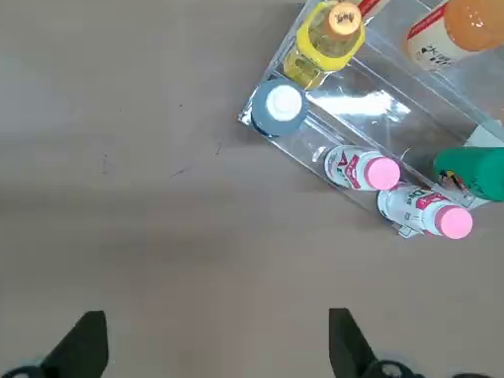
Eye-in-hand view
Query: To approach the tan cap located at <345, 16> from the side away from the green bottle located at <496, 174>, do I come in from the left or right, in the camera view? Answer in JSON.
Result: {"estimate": "left"}
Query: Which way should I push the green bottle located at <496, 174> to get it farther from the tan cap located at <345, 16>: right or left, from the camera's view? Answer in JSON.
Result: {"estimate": "right"}
